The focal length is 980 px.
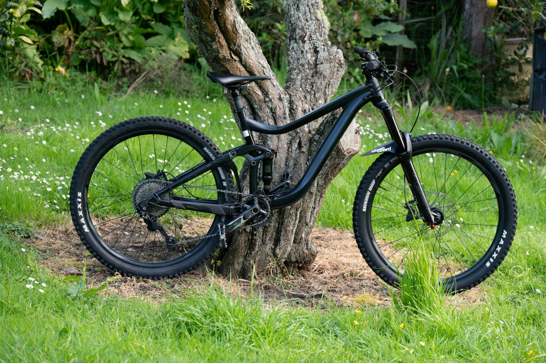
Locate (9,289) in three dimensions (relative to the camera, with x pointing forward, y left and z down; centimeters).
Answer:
(490, 131, 54)

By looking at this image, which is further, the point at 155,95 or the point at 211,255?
the point at 155,95

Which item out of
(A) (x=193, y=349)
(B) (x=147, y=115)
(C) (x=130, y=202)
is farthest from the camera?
(B) (x=147, y=115)

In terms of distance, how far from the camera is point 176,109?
38.1 feet

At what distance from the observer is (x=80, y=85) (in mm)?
12430

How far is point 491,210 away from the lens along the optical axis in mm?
8281

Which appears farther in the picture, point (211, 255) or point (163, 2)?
point (163, 2)

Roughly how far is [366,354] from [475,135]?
7080mm

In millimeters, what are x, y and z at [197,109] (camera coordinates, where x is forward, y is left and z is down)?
(11836, 914, -874)

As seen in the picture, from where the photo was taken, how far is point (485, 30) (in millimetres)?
14102

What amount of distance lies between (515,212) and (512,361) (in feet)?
5.16

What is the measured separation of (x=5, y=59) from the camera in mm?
12383

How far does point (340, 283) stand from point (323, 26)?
1624 millimetres

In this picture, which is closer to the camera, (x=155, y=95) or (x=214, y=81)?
(x=214, y=81)

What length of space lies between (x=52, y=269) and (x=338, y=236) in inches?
101

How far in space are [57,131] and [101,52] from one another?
12.8 feet

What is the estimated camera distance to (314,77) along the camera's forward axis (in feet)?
19.9

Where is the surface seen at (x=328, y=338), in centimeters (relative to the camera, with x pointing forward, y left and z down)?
(473, -27, 76)

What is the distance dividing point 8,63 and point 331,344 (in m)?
8.78

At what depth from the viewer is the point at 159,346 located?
4.27 m

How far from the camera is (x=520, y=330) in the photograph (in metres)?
4.91

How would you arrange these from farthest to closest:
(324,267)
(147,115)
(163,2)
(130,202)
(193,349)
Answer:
1. (163,2)
2. (147,115)
3. (130,202)
4. (324,267)
5. (193,349)

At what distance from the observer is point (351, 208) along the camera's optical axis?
830 cm
